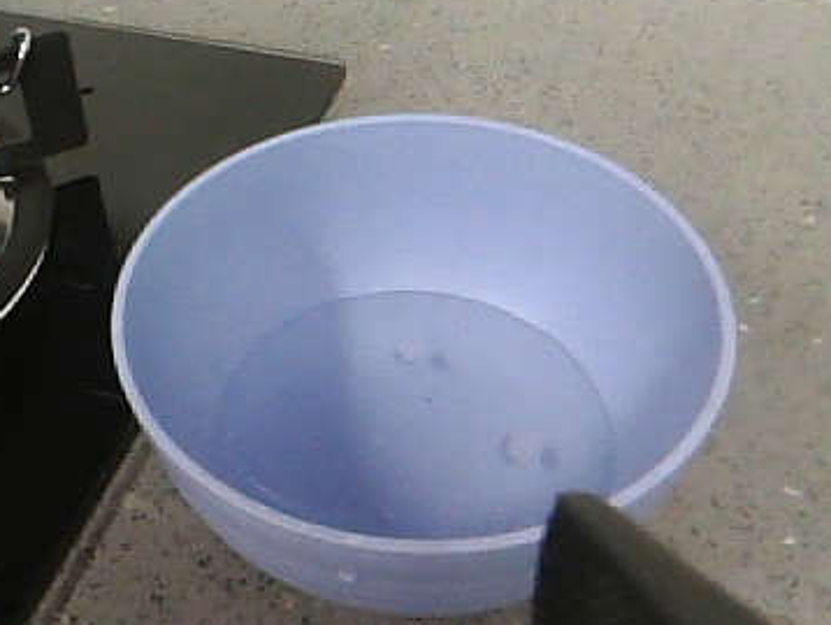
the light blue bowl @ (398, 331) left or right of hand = right
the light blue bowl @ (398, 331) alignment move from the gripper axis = 4.6 centimetres right; 6.4 centimetres down
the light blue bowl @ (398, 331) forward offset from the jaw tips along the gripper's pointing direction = 21.5 centimetres
